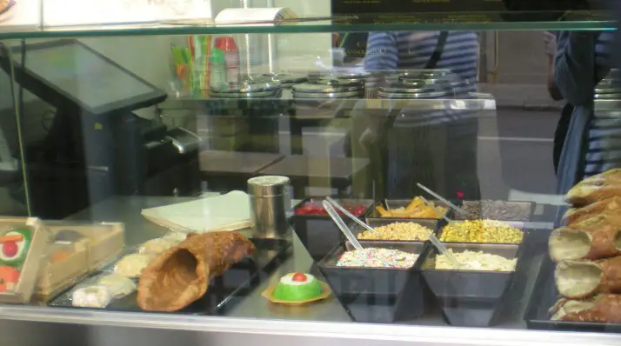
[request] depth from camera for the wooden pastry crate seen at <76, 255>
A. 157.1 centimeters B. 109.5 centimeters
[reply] A.
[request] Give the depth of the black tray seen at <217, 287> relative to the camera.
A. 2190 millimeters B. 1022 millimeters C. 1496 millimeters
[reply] C.
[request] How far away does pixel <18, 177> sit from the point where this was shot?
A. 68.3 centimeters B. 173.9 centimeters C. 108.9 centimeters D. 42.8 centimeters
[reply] B.
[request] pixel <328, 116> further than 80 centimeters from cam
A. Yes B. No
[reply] A.
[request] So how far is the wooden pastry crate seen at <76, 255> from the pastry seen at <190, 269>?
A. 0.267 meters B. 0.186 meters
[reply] B.
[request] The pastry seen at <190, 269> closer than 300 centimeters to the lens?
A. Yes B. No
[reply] A.
